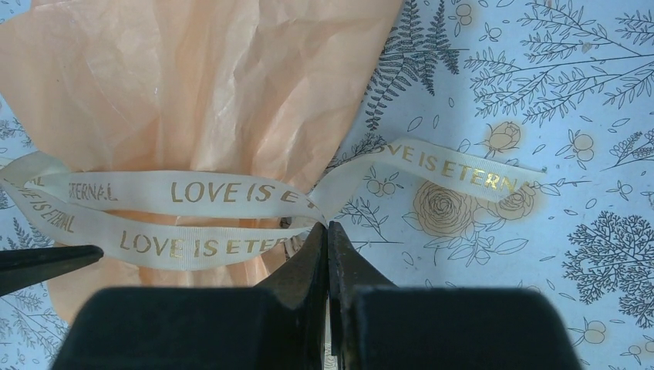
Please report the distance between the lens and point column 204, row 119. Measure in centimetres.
16

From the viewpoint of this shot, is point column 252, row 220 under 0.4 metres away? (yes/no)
Yes

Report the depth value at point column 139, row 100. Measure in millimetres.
201

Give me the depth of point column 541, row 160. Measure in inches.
8

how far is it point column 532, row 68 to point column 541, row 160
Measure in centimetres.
6

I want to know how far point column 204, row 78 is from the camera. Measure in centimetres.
16

